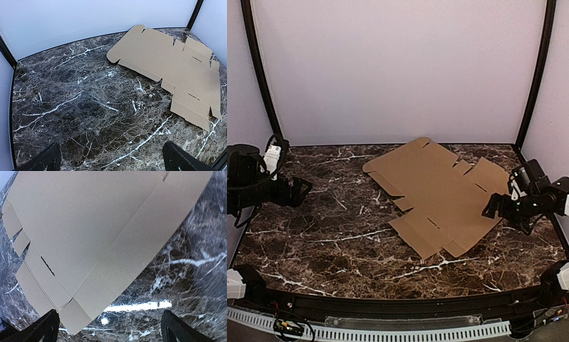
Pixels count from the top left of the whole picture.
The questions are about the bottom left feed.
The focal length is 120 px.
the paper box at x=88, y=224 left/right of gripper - left
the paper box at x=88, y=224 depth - 19.7 cm
